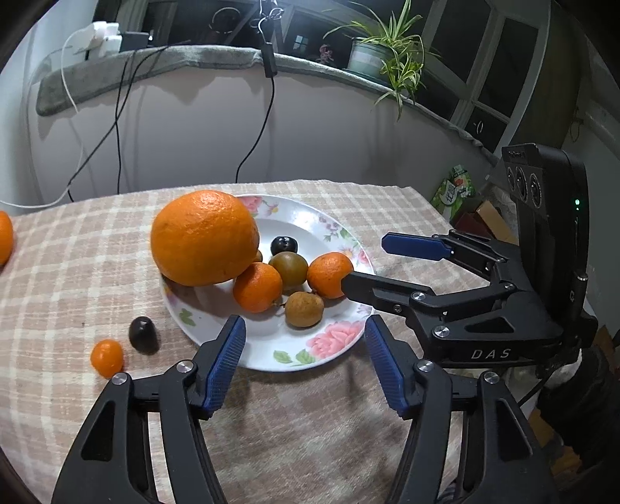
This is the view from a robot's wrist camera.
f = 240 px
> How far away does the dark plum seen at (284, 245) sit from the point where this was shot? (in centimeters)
21.5 centimeters
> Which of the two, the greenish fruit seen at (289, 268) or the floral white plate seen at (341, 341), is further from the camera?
the greenish fruit
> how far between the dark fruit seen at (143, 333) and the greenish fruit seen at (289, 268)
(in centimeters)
12.2 centimeters
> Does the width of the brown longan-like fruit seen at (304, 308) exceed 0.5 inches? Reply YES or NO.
YES
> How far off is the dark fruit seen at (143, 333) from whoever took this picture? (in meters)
0.129 meters
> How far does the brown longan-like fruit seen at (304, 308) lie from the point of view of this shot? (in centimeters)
16.9 centimeters
